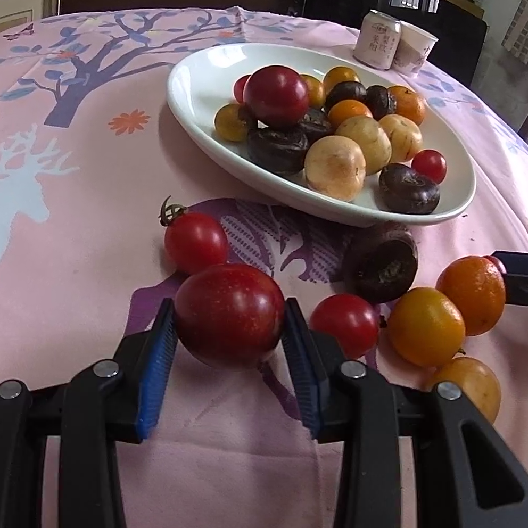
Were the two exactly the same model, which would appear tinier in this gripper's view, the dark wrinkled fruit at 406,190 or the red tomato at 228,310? the dark wrinkled fruit
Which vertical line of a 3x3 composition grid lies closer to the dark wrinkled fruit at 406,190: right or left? right
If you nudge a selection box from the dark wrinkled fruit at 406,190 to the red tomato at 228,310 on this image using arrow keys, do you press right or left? left
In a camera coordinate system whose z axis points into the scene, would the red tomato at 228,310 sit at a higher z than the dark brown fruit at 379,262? no
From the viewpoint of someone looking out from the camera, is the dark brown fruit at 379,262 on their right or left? right
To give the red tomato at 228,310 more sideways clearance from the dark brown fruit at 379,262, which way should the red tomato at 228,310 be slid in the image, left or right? left
